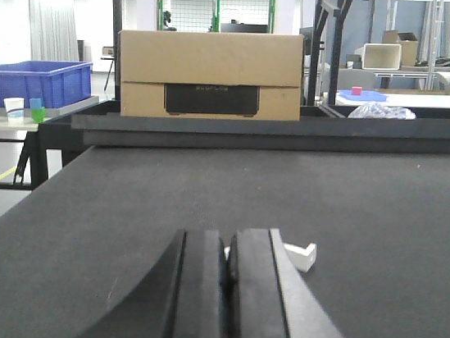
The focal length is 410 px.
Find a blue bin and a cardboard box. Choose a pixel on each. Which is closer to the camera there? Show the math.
Blue bin: at (61, 83), depth ≈ 167.5 cm
Cardboard box: at (229, 76), depth ≈ 103.1 cm
Compare the depths: 103.1 < 167.5
Answer: cardboard box
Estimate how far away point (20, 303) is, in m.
0.430
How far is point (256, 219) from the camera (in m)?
0.636
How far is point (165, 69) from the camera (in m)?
1.031
